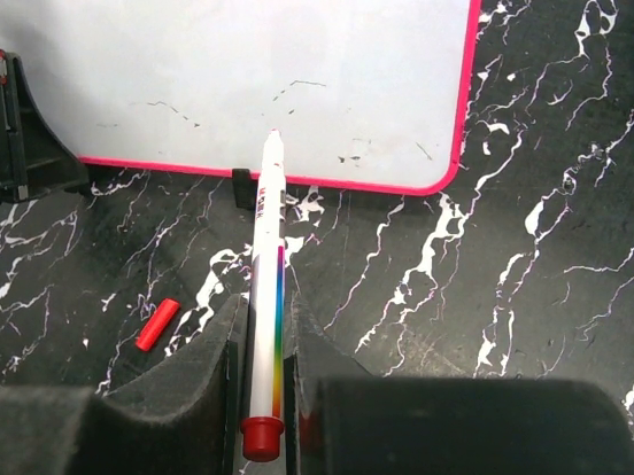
How far off is the point at (298, 224) from whoever took this picture?
a) 379mm b) 1566mm c) 771mm
Answer: a) 379mm
Find the distance between the point at (28, 22) and the camera.
a) 618mm b) 1135mm c) 336mm
Answer: c) 336mm
Distance of the point at (621, 258) from the lens?
a) 157mm b) 332mm
Answer: b) 332mm
Measured from the camera, is the point at (152, 102) farther than the point at (273, 287)?
a) No b) Yes
Answer: b) Yes
How far off is the point at (458, 311) from whoever took this picture?
a) 1134mm b) 336mm c) 2084mm d) 617mm
Answer: b) 336mm
the depth at the point at (267, 51)?
a) 37mm b) 311mm c) 153mm d) 76mm
Answer: b) 311mm
Determine the distance from the point at (298, 224) to the point at (152, 102).
a) 138mm b) 69mm
Answer: a) 138mm
